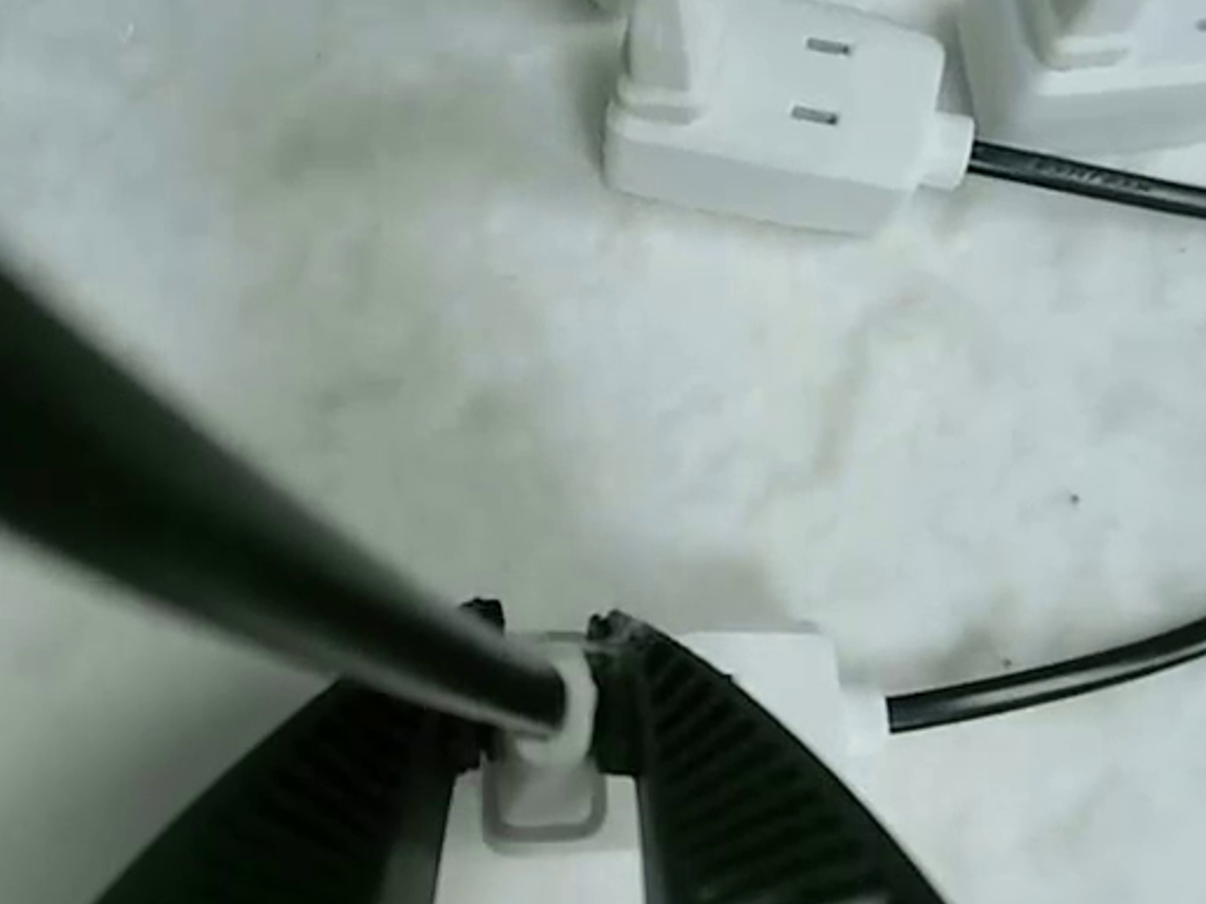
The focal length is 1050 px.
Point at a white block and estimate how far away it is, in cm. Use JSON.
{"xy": [776, 659], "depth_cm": 14.4}
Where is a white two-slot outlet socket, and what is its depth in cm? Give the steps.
Position in the image: (776, 108)
Endpoints: (624, 65), (939, 124)
Size in pixels = sqrt((939 - 624)^2 + (124 - 65)^2) = 320 px
Real size: about 4.9 cm
Depth = focal length * real size / size in pixels = 1050 * 4.9 / 320 = 16.1 cm
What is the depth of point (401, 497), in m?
0.166
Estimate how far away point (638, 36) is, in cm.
14.9
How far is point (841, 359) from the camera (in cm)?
17.1
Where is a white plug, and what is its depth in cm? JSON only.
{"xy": [542, 795], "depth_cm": 12.4}
